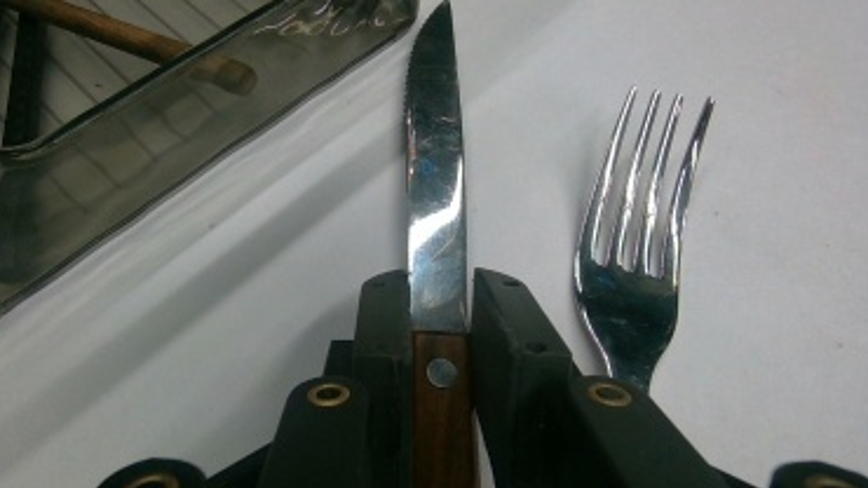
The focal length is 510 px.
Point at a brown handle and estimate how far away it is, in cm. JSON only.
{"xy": [113, 31], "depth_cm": 13.0}
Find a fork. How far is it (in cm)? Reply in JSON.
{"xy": [627, 263], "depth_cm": 12.3}
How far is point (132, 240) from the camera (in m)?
0.123
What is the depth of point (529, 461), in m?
0.073
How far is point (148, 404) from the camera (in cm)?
10.7
